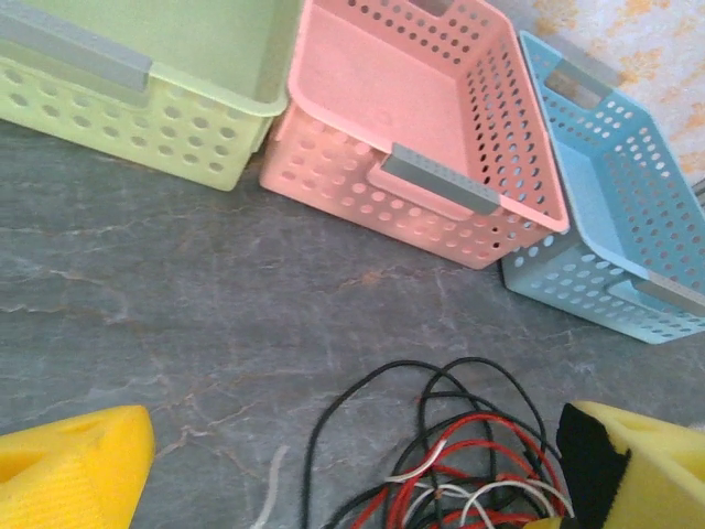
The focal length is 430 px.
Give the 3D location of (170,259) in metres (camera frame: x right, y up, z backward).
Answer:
(-0.100, 0.003, -0.244)

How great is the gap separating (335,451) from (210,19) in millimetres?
345

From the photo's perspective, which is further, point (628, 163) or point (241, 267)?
point (628, 163)

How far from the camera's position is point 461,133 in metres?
0.446

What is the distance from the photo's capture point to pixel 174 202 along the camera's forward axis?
263 mm

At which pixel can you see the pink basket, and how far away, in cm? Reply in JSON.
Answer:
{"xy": [331, 176], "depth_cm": 27.4}

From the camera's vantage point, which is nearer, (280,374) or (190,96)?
(190,96)

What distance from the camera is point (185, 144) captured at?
9.63 inches

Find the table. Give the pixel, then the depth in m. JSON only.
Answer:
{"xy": [165, 320], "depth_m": 0.226}

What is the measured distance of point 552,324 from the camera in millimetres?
368

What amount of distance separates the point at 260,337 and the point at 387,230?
12.7 cm

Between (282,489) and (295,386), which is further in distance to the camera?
(295,386)

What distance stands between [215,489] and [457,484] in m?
0.137

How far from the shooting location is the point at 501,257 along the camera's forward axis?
1.208 feet

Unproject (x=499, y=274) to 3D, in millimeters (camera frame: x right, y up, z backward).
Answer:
(130, -8, -368)

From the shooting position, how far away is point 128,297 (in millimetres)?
224

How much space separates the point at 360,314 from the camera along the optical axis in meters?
0.284

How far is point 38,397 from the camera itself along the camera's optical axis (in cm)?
18.6

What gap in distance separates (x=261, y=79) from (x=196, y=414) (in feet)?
0.818
